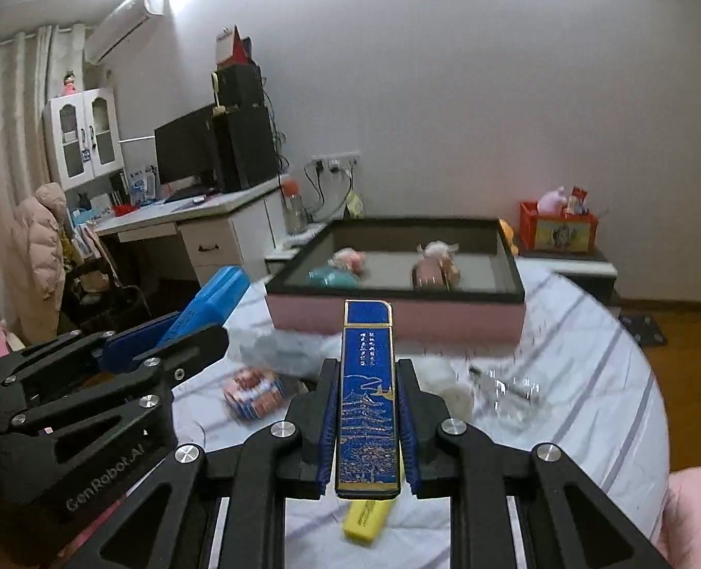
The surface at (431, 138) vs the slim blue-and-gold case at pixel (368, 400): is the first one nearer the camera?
no
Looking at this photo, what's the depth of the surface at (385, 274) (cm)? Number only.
45.1
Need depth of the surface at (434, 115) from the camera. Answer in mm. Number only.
1208
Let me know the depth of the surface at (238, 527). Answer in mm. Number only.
43
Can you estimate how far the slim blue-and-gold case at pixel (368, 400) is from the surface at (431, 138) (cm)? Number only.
139.6
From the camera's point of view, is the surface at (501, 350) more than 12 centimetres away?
yes
